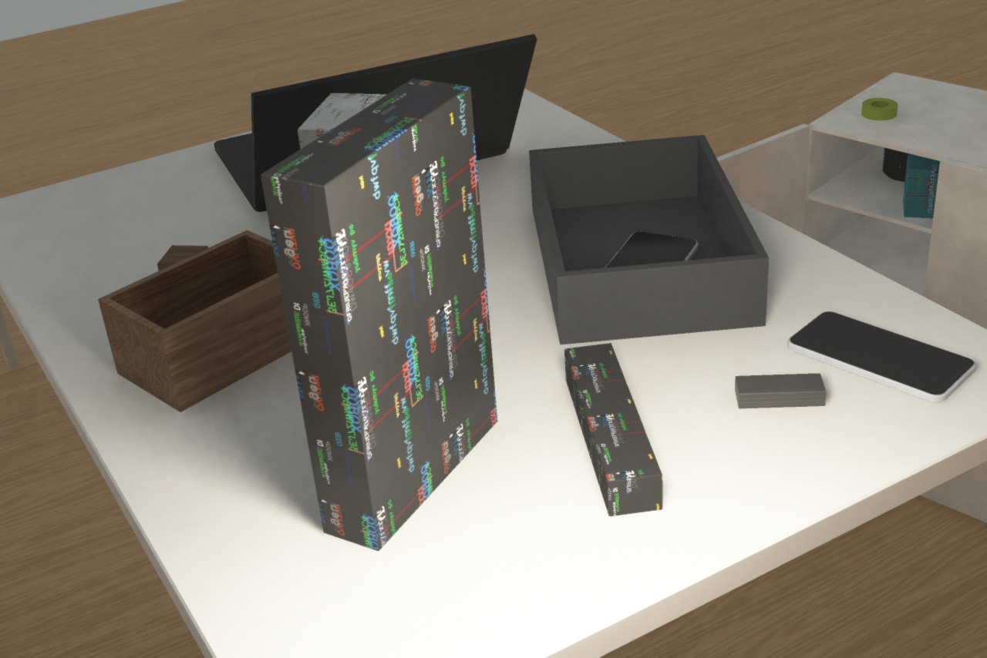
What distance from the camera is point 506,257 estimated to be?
140.7cm

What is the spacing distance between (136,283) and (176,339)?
10.6 cm

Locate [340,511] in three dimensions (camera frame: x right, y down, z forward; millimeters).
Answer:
(-119, 142, 1005)

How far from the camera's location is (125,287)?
1.23 metres

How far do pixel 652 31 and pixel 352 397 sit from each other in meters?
4.20

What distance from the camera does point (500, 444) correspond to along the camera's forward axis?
111.5cm

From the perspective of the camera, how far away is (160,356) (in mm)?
1169

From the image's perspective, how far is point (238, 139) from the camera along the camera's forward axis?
1.72 meters

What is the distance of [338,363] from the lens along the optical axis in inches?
36.26

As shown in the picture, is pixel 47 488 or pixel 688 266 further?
pixel 47 488

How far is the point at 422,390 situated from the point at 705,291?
0.34 meters

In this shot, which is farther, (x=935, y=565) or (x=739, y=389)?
(x=935, y=565)

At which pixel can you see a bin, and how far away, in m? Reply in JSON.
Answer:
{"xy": [206, 336], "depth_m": 1.185}

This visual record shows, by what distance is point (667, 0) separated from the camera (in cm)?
520.6

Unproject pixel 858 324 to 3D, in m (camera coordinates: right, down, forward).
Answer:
(0.346, -0.004, 1.226)

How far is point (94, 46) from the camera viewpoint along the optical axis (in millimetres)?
5199

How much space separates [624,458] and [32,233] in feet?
2.82

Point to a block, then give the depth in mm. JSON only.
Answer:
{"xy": [779, 391], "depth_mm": 1127}
